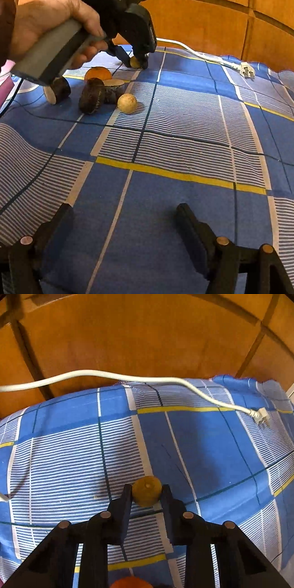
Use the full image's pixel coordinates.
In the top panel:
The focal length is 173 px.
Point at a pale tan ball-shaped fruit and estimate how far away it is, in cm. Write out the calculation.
Pixel: (127, 104)
Opposite edges: (117, 101), (137, 106)
Apparent size = sqrt((137 - 117)^2 + (106 - 101)^2) = 21 px
Physical size: about 2.3 cm
Distance from the camera = focal length * physical size / apparent size = 173 * 2.3 / 21 = 18.9 cm
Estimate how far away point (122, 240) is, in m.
0.103
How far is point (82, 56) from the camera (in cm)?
15.3
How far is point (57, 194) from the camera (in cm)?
12.8
